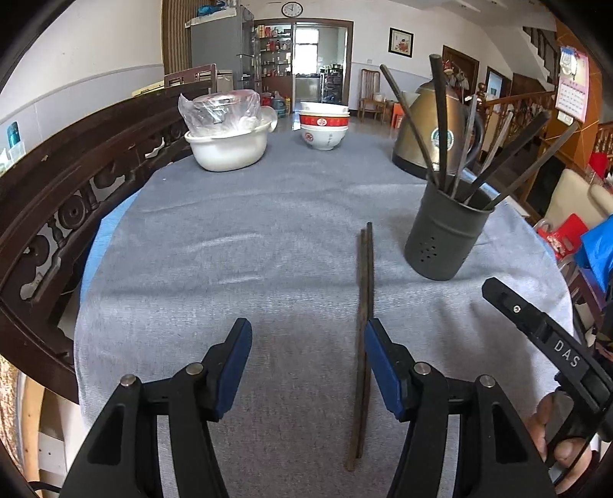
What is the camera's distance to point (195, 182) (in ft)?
1.30

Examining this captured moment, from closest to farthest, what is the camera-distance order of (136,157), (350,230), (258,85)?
(350,230) → (136,157) → (258,85)

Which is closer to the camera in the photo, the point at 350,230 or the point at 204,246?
the point at 204,246

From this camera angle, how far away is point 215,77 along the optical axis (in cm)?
107.2

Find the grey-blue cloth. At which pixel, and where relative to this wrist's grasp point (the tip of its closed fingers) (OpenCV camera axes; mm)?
(230, 261), offset (-85, -37, 124)

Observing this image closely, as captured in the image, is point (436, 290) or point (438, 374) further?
point (436, 290)

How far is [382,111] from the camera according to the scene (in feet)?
11.44

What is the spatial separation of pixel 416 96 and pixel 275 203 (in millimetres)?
375

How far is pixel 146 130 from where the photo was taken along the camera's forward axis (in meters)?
0.40

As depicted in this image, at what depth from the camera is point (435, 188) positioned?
0.612 ft

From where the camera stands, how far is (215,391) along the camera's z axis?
6.7cm

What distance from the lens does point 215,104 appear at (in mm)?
326

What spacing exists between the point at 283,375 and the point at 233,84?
2.92 meters

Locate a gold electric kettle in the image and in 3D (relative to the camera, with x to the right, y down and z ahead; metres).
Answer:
(433,130), at (0.253, -0.263, 0.363)

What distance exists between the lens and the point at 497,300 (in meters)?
0.14

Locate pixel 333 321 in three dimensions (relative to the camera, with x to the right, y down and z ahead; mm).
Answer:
(25, 52, 205)

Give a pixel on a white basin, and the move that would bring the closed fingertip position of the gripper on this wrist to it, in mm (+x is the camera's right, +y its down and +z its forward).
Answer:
[230,148], offset (-139, -248, 252)

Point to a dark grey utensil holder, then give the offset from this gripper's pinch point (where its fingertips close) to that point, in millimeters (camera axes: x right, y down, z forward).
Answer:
(444,238), offset (137, -60, 72)

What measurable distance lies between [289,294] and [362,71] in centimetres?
470.4

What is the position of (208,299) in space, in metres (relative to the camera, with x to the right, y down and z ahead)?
(-0.095, 0.035, 0.215)

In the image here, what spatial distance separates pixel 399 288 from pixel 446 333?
0.229 ft
